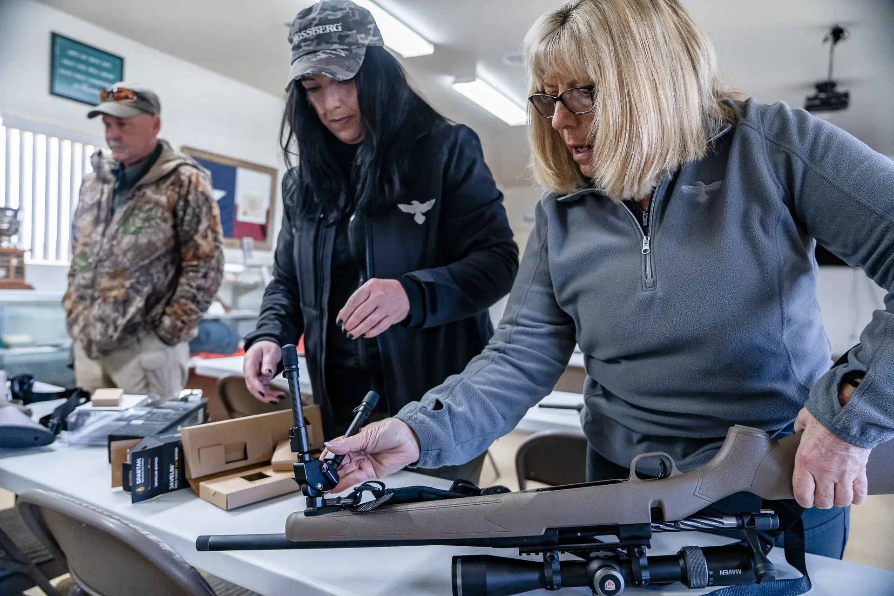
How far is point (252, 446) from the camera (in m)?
1.12
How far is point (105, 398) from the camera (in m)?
1.50
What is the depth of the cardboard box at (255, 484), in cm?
102.6
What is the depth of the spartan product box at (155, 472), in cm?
103.6
